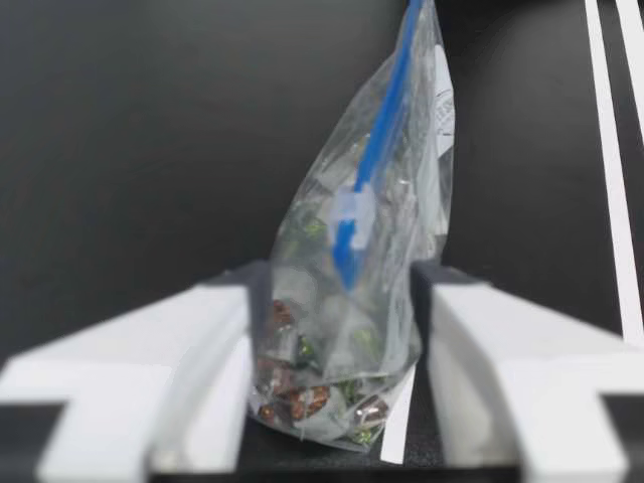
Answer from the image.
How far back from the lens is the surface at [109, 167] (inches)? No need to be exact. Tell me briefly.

In camera coordinates, the surface at [109, 167] has a depth of 14 in.

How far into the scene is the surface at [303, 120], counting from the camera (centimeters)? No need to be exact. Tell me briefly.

Seen from the camera, the surface at [303, 120] lies at a depth of 41 cm.

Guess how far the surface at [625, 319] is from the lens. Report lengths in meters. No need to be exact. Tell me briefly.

Relative to the camera, the surface at [625, 319] sits at a depth of 0.34 m.

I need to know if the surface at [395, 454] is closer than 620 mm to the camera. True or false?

True.

